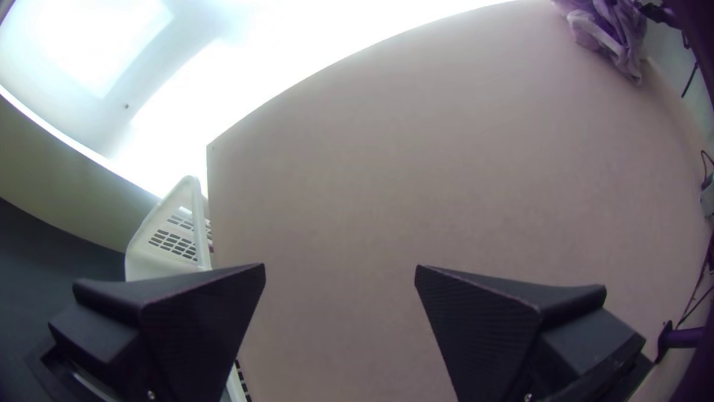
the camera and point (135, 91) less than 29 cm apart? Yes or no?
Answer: no
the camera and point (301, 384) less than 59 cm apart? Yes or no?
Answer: yes
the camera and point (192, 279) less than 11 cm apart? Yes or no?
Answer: yes
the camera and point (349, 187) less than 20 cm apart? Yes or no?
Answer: no
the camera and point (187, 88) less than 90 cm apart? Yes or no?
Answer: yes
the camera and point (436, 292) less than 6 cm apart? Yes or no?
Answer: no
